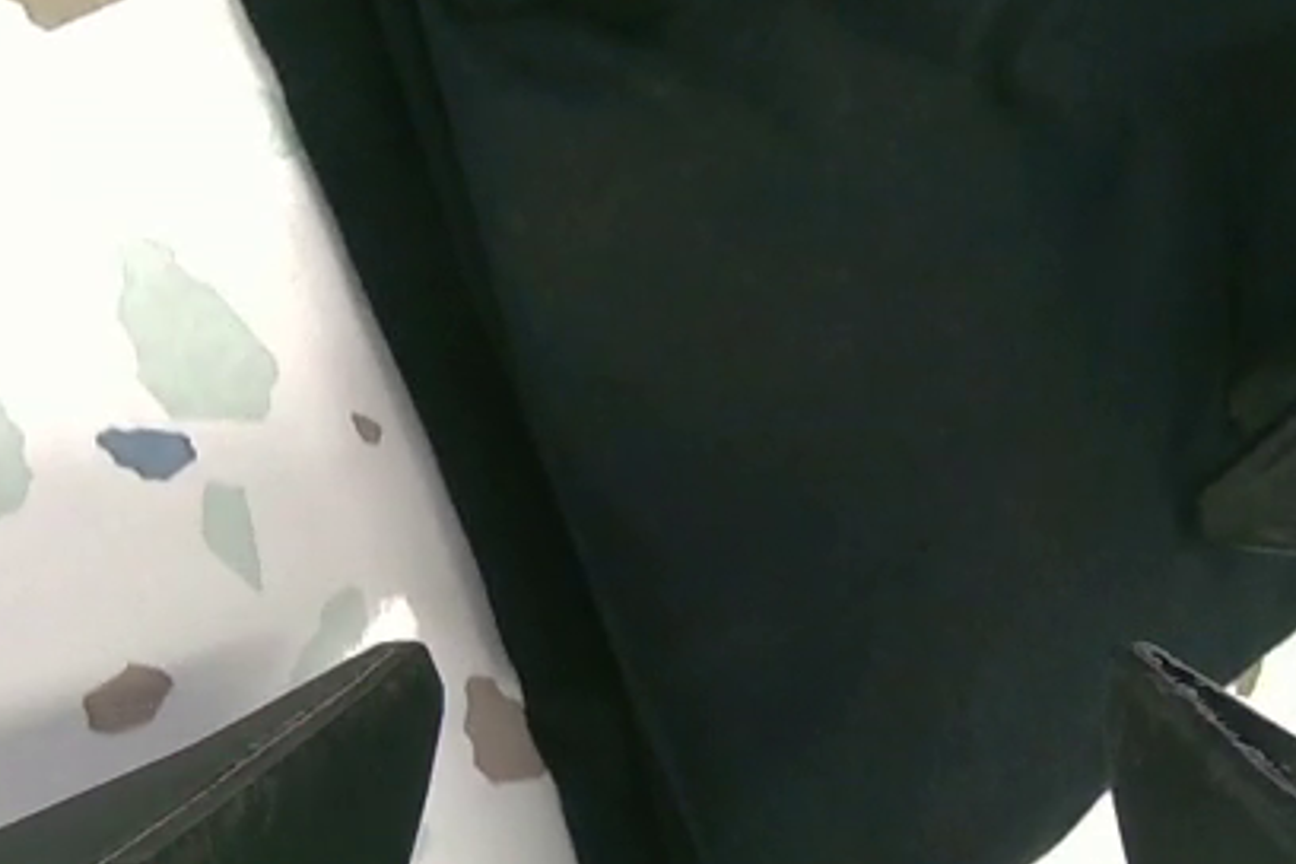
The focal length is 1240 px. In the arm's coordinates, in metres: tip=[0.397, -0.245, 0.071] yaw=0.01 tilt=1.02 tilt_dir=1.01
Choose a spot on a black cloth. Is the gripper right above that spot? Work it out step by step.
Black cloth: pixel (837, 138)
Spot straight below the gripper: (609, 630)
Error right in the picture ≈ 0.044 m
Error up in the picture ≈ 0.076 m
Picture right, in the arm's axes = (cos(yaw), sin(yaw)) = (cos(0.01), sin(0.01)) = (1.000, 0.010)
Picture up, in the arm's axes = (-sin(yaw), cos(yaw)) = (-0.010, 1.000)
Move = error right × picture right + error up × picture up = 0.044 × (1.000, 0.010) + 0.076 × (-0.010, 1.000) = (0.043, 0.076) m
Target = tip + move = (0.397, -0.245) + (0.043, 0.076) = (0.440, -0.169) m
Length of the move = √(0.043² + 0.076²) = 0.087 m
Lined up (within 0.02 m)? 0.087 ≥ 0.02, so no
